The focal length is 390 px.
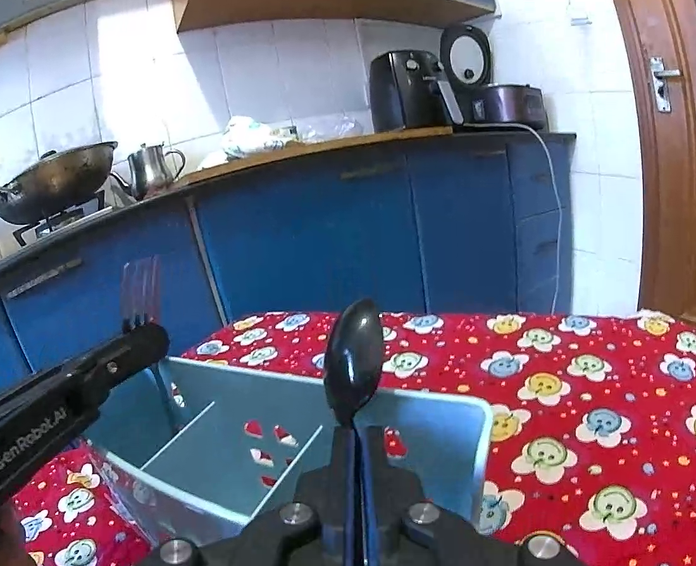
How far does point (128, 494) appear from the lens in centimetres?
12.1

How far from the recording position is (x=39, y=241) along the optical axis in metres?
0.495

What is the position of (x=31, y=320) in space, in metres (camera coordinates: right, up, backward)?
(-0.534, -0.039, -0.494)

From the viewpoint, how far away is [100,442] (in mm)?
162

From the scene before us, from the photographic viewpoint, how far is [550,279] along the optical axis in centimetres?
124.4

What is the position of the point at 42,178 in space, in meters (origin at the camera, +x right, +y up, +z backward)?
(-0.597, 0.235, -0.573)

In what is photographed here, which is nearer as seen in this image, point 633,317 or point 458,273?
point 633,317

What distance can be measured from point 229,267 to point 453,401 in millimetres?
615

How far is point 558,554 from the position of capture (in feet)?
0.173

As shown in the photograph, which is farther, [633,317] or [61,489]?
[633,317]

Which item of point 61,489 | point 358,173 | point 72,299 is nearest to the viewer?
point 61,489

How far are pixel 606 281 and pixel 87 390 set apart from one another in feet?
4.983

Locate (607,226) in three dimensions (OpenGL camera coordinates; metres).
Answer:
(0.914, 0.233, -1.149)

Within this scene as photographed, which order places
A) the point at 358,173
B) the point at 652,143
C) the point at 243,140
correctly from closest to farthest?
the point at 243,140
the point at 358,173
the point at 652,143

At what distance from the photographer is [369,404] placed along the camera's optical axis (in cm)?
13.2

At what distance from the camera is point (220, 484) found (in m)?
0.164

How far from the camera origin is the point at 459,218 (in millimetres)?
947

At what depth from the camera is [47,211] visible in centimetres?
63.8

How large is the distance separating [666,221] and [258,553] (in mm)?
1366

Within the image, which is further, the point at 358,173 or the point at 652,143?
the point at 652,143

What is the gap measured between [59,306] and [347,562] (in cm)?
66.7

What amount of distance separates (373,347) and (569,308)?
5.007 ft

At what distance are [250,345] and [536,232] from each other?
1.041 m
